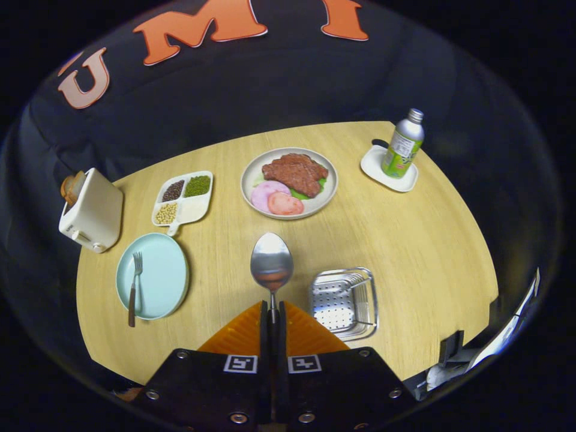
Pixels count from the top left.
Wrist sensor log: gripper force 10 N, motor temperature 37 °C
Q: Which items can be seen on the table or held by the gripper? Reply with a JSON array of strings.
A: ["toaster", "divided dish", "plate", "fork", "bowl of food", "spoon", "metal basket", "bottle", "small white tray"]
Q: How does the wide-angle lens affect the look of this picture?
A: It gives a fisheye view, with curved distortion and dark corners around the edges.
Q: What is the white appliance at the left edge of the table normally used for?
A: It is a toaster, used for browning slices of bread.
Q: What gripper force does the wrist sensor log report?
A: The log reports a gripper force of 10 N.
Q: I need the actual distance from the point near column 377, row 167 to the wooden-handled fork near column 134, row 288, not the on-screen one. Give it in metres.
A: 0.623 m
